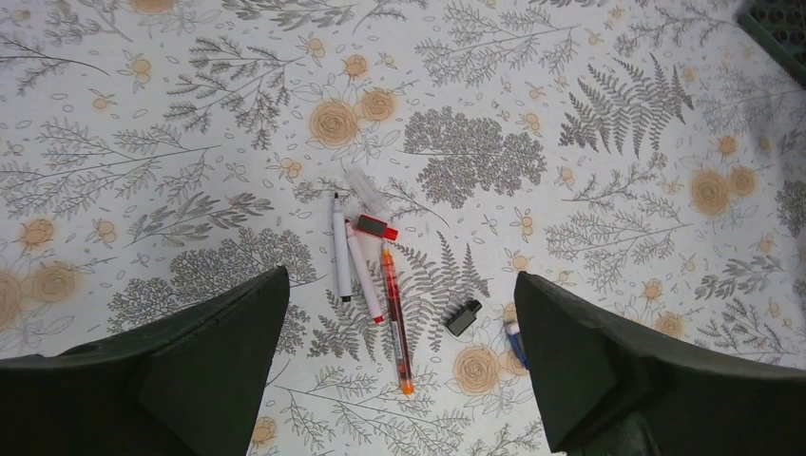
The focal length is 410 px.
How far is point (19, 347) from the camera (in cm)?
28.7
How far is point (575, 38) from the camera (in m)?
0.391
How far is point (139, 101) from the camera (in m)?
0.318
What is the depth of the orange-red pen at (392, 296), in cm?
32.4
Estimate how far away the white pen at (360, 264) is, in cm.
32.9
